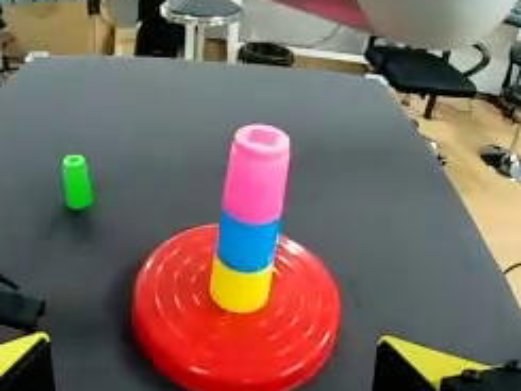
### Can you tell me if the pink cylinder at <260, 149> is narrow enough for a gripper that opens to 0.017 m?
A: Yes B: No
B

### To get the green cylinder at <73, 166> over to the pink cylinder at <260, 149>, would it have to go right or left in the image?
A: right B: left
A

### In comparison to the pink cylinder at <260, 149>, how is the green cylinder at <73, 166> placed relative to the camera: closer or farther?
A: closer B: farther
B

